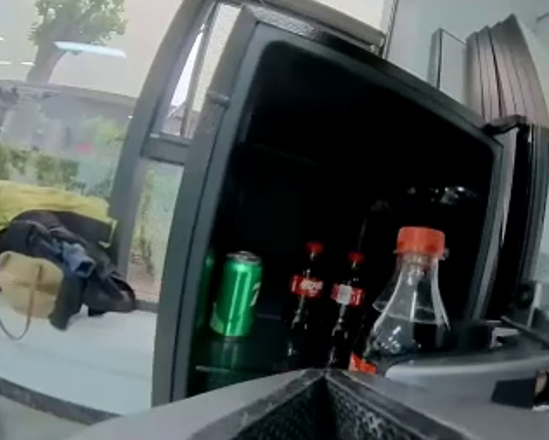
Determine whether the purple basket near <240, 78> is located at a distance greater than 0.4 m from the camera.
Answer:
Not in view.
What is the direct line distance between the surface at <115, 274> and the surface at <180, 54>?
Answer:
0.880 m.
